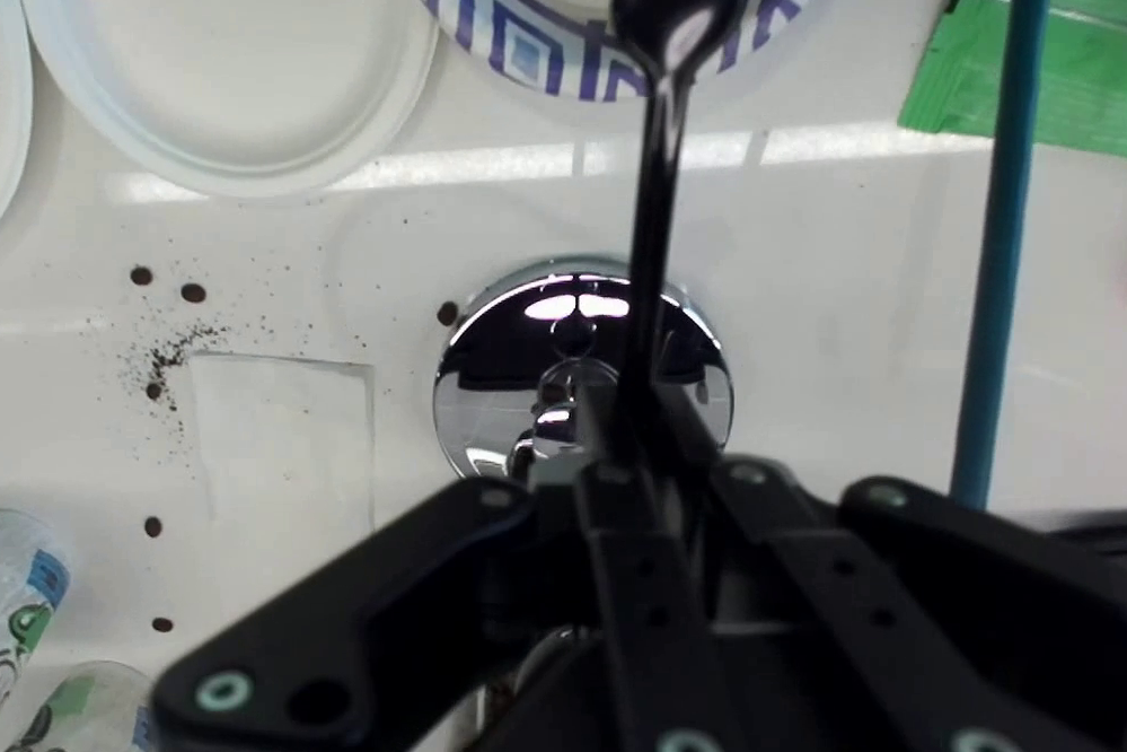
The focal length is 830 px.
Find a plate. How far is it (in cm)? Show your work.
Pixel: (239, 61)
Edge pixels: (53, 75), (425, 75)
Size in the image = 425 - 53 = 372 px
Actual size ≈ 13.8 cm
Depth = focal length × actual size / size in the image = 830 × 13.8 / 372 = 30.8 cm
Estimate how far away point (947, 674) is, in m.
0.077
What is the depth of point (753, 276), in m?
0.335
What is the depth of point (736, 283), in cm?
33.7
